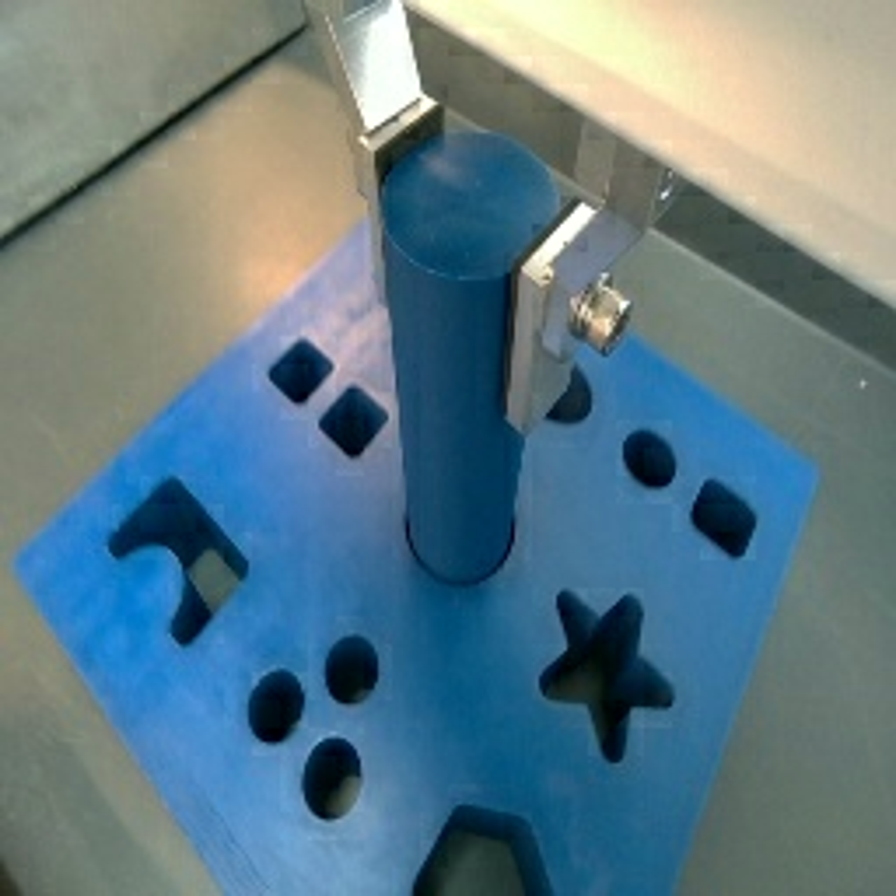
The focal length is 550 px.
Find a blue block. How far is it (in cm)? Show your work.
Location: (659, 533)
Endpoints: (96, 479), (725, 734)
Apparent size = sqrt((725 - 96)^2 + (734 - 479)^2) = 679 px
True size ≈ 24.1 cm
Distance = focal length * true size / apparent size = 550 * 24.1 / 679 = 19.5 cm
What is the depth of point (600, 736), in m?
0.224
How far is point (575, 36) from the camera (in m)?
0.080
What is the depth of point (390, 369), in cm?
24.3
